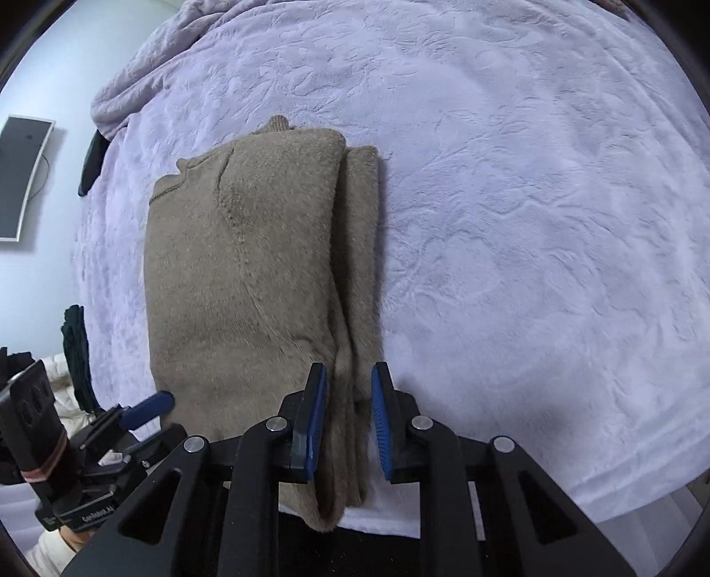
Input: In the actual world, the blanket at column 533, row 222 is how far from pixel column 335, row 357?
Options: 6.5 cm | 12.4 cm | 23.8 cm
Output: 12.4 cm
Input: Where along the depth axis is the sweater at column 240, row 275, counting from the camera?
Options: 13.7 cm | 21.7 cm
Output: 13.7 cm
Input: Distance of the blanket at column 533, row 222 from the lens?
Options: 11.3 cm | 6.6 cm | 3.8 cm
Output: 11.3 cm
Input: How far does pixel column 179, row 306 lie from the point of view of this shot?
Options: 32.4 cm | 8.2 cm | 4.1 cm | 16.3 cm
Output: 16.3 cm
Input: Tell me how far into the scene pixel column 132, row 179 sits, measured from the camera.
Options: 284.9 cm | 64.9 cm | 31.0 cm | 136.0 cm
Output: 31.0 cm
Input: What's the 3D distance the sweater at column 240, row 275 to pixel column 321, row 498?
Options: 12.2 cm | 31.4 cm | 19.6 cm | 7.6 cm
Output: 12.2 cm
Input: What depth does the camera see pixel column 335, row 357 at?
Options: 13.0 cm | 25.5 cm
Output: 13.0 cm
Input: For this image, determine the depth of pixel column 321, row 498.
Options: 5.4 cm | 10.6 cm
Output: 10.6 cm
